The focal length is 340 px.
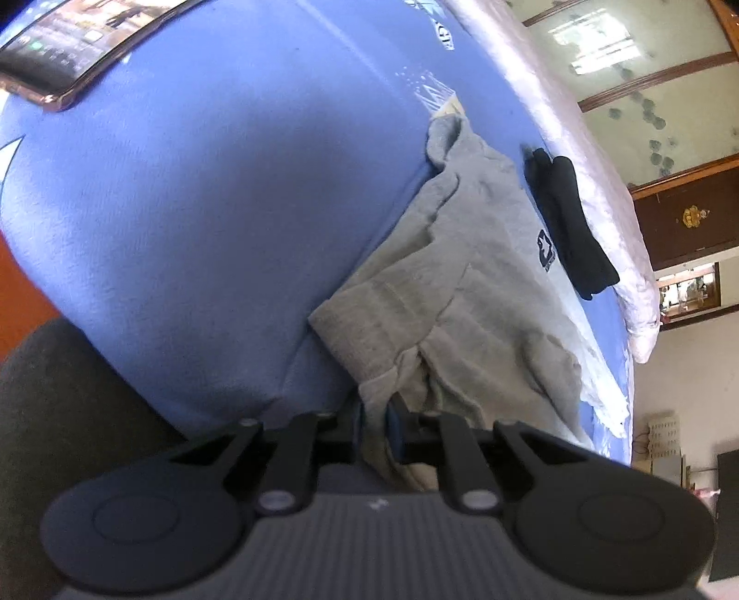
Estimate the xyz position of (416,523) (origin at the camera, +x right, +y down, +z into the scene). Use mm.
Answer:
(7, 36, 52)

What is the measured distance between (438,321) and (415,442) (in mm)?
108

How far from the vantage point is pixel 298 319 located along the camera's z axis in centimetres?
15.5

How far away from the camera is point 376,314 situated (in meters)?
0.17

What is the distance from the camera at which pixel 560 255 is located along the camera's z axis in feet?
1.68

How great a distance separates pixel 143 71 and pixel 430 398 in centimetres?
23.6

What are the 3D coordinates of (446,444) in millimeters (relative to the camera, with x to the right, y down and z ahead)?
(17, 33, 83)

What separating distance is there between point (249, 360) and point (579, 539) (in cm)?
12.8

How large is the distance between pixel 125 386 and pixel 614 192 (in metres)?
1.45

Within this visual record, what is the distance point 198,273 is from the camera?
0.13m

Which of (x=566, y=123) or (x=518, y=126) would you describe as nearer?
(x=518, y=126)

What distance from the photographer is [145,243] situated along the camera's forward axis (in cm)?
11.1

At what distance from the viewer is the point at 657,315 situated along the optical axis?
96.9 cm

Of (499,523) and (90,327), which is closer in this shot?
(499,523)

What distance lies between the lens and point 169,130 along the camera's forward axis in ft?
0.40

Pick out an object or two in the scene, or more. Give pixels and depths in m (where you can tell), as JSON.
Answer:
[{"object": "phone", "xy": [79, 51]}, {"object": "blue bed sheet", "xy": [222, 194], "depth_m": 0.140}, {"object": "folded black garment", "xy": [566, 222], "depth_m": 0.488}, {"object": "pale quilt", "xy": [578, 129]}]

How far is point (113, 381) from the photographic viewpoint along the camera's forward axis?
94mm

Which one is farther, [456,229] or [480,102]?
[480,102]
